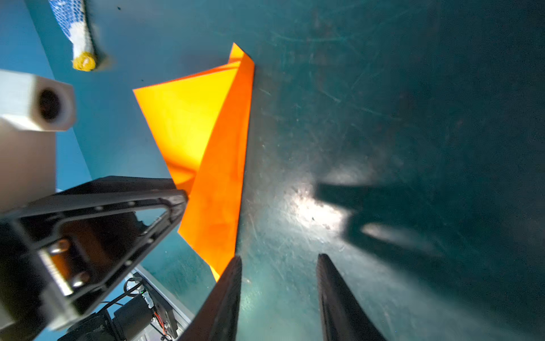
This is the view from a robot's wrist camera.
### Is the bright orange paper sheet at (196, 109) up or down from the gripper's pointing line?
up

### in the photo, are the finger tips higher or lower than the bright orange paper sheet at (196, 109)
lower

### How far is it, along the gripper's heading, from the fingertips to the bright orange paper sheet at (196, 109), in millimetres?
approximately 65mm

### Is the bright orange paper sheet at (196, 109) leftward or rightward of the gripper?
left

